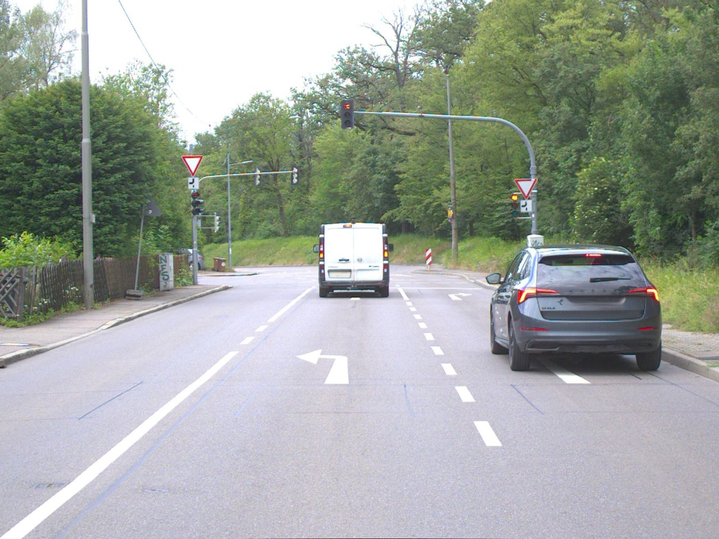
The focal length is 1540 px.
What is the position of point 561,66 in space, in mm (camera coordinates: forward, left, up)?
(62111, -8174, 8153)

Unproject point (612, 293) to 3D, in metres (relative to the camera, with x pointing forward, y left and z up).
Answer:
(16.65, -2.74, -0.25)

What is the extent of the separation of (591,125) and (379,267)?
24.0 m

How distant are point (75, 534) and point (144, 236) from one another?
32.7 m

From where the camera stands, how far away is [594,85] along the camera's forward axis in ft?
200

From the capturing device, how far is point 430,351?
70.3 feet

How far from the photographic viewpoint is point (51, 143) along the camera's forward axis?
38.1m

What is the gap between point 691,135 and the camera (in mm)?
42510

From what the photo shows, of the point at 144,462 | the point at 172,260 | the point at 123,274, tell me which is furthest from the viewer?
the point at 172,260

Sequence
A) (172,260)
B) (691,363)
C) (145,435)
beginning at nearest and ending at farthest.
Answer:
1. (145,435)
2. (691,363)
3. (172,260)

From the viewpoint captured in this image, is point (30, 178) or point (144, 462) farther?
point (30, 178)

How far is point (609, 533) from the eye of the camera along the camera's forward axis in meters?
8.19

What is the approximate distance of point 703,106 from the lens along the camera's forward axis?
158 ft

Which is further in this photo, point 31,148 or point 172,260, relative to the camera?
point 172,260

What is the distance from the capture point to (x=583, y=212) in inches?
2265

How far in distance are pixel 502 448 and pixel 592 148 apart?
49.8 m

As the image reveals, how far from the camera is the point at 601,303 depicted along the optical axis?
16665mm

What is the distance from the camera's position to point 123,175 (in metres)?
38.5

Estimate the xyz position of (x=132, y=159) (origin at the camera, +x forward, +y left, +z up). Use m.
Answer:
(38.42, 5.67, 2.72)

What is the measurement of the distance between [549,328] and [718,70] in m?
28.0

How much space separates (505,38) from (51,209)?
34613 millimetres

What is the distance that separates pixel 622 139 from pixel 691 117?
11556 mm
